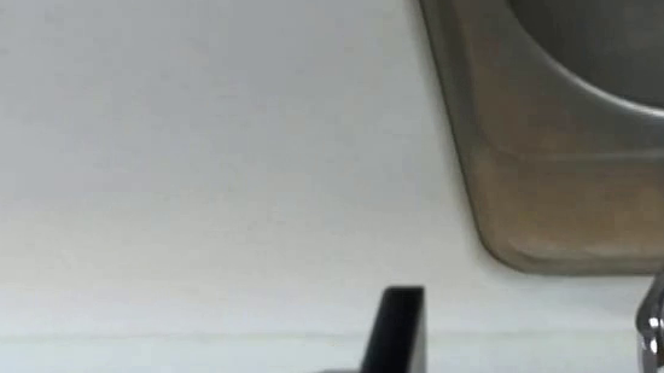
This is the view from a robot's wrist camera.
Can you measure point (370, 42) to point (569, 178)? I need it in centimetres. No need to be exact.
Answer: Around 13 cm, point to point.
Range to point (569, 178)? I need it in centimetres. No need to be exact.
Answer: Estimated at 43 cm.
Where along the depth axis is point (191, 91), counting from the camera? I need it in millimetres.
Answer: 426 mm.
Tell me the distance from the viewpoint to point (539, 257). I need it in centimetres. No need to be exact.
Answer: Approximately 48 cm.
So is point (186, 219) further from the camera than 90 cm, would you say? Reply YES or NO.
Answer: NO
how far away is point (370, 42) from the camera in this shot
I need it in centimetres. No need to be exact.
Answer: 38 cm.
